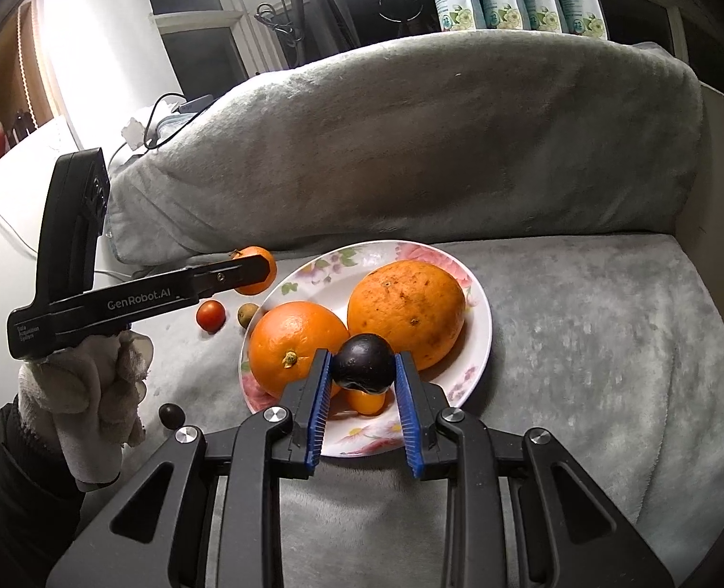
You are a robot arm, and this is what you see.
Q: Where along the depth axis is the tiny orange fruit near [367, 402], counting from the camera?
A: Roughly 16.4 cm.
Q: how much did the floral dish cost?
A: can't tell from the photo
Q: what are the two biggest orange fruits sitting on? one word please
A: plate
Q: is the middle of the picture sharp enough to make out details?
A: yes, the middle is fairly clear and you can see details like marks on the fruit skin.
